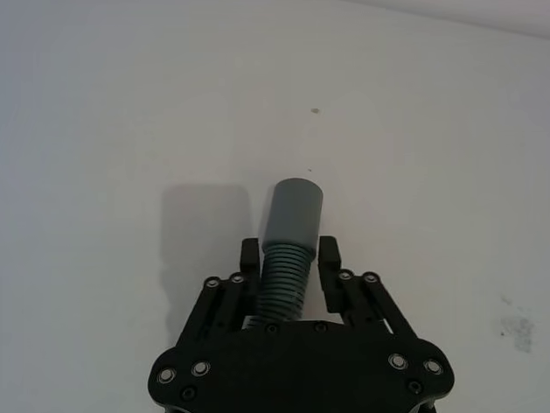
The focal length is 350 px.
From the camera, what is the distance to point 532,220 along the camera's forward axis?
201mm

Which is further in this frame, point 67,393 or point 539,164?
point 539,164

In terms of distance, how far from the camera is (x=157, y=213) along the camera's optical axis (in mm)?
192

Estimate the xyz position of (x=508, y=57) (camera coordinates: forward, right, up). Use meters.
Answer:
(0.277, 0.191, 0.122)

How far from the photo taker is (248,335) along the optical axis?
116 millimetres

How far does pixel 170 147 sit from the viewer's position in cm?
21.4

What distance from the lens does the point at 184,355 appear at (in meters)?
0.110

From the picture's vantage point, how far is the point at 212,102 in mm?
234

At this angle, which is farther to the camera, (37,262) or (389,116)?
(389,116)

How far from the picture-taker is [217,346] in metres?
0.112

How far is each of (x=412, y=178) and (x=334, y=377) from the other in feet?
0.481

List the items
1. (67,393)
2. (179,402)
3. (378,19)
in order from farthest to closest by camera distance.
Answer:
(378,19) > (67,393) > (179,402)

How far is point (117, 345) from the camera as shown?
0.159m

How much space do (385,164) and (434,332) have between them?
10.1 cm

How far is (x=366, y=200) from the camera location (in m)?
0.202

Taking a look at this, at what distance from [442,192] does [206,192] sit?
14.2 cm

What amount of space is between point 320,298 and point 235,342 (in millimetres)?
78

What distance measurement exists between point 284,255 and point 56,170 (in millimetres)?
146

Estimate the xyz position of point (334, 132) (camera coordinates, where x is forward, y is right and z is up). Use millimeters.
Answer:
(226, 39, 49)

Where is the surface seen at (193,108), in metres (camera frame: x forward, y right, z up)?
(0.231, -0.055, 0.066)

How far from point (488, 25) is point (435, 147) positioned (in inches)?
6.55

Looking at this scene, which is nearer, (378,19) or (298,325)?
(298,325)

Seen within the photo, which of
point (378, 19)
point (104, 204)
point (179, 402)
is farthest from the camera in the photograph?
point (378, 19)
